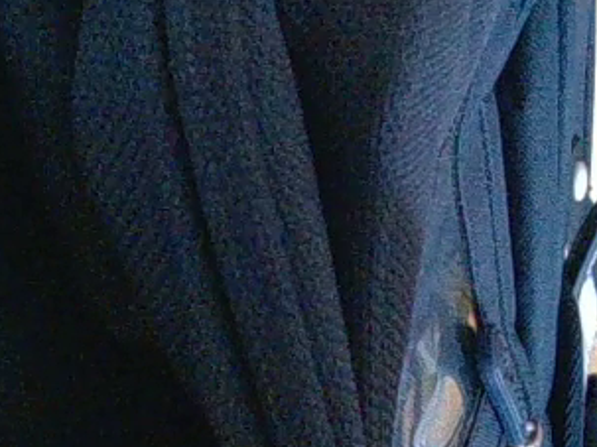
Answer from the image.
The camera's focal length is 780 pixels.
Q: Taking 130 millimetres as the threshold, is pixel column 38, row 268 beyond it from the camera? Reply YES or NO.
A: NO
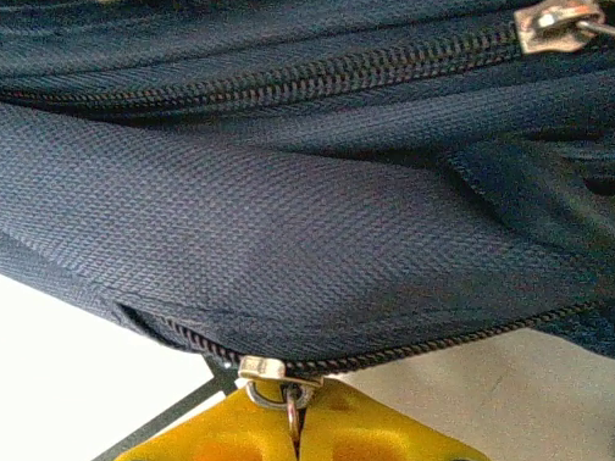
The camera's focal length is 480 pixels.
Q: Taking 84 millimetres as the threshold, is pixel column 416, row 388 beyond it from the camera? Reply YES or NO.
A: YES
